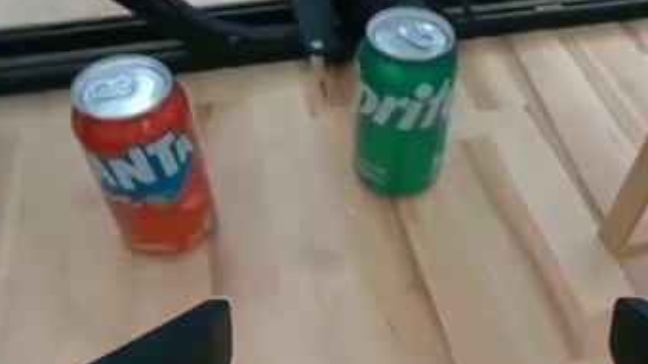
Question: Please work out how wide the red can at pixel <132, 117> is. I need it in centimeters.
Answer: Approx. 6.3 cm

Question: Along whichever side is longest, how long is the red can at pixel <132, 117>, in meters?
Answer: Approx. 0.127 m

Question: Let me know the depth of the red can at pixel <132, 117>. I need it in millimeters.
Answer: Approx. 331 mm

